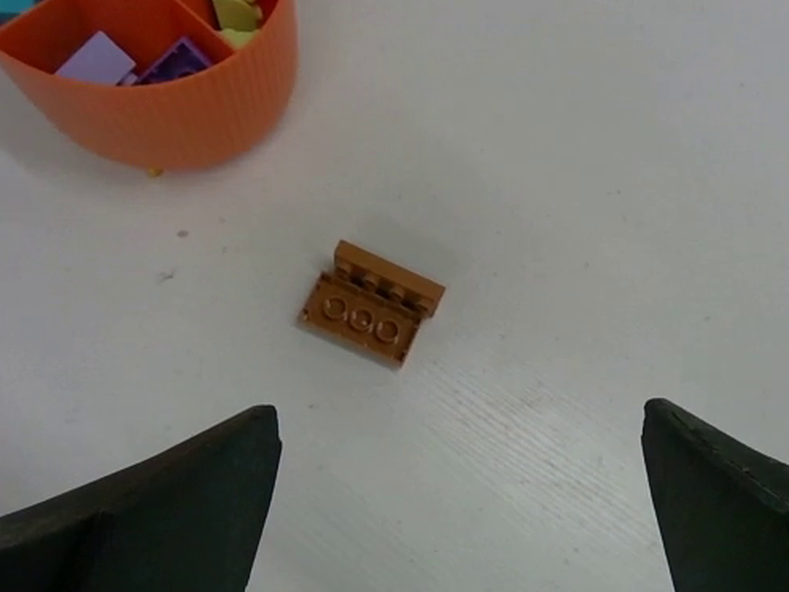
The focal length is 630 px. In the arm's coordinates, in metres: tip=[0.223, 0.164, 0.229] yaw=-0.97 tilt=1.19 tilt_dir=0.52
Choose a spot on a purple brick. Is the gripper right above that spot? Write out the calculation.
Purple brick: pixel (183, 59)
Where the gripper would land: (400, 483)
Error right in the picture ≈ -0.115 m
Error up in the picture ≈ 0.188 m
Picture right, in the arm's axes = (cos(yaw), sin(yaw)) = (cos(-0.97), sin(-0.97)) = (0.565, -0.825)
Picture up, in the arm's axes = (-sin(yaw), cos(yaw)) = (0.825, 0.565)
Move = error right × picture right + error up × picture up = -0.115 × (0.565, -0.825) + 0.188 × (0.825, 0.565) = (0.090, 0.201) m
New position = tip + move = (0.223, 0.164) + (0.090, 0.201) = (0.313, 0.365) m
Length of the move = √(0.090² + 0.201²) = 0.220 m
Lined up (within 0.02 m)? 0.220 ≥ 0.02, so no
